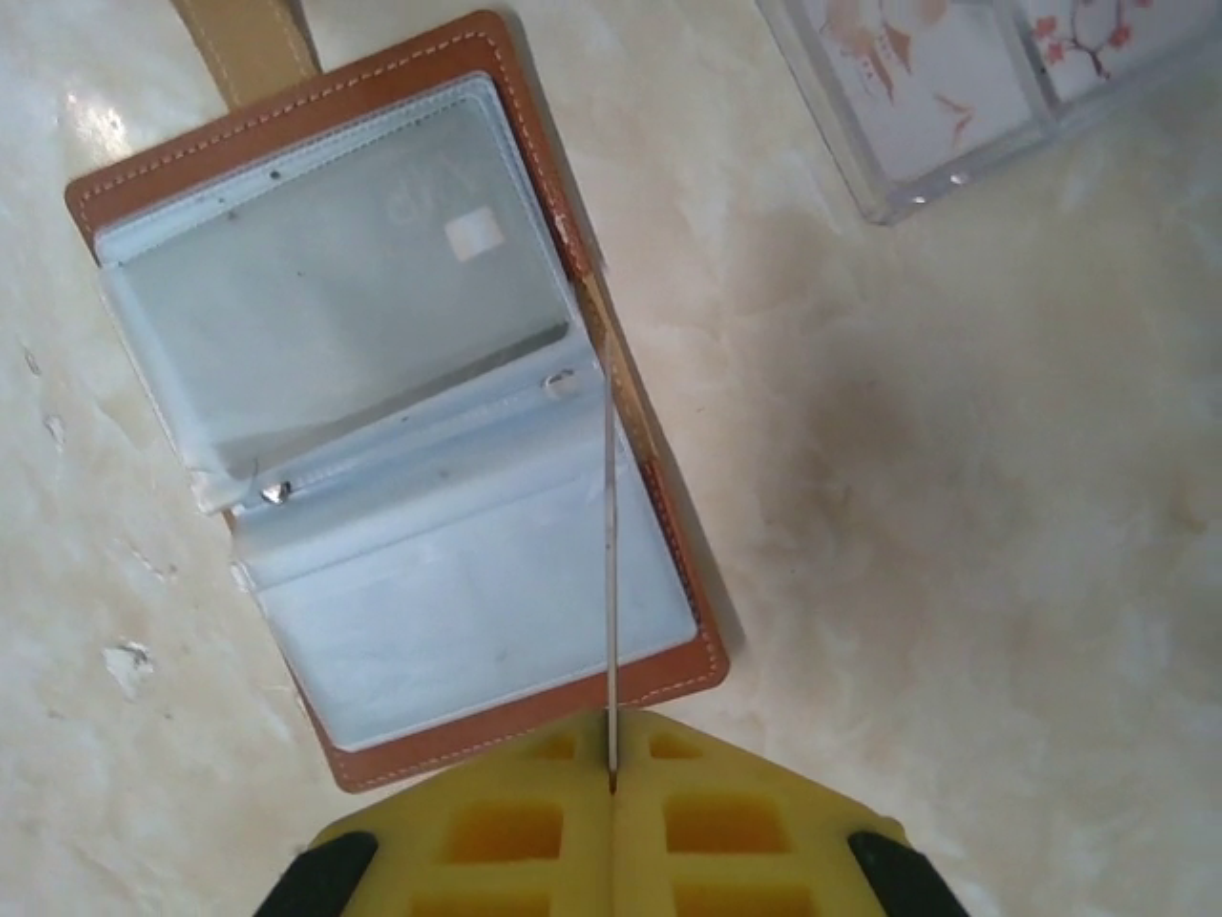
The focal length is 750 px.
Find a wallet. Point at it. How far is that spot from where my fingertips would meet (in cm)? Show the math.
Where the fingertips would meet: at (616, 750), depth ≈ 9.3 cm
Wallet: at (358, 304), depth ≈ 16.2 cm
Ahead = object depth − fingertip depth = 16.2 − 9.3 = 6.9 cm
Right of the fingertips ≈ -5.5 cm
Down from the fingertips ≈ -7.0 cm
Straight-line distance = √(ahead² + right² + down²) = √(6.9² + (-5.5)² + (-7.0)²) = 11.3 cm
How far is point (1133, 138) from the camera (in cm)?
16.0
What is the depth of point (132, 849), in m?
0.209
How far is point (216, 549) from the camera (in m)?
0.187
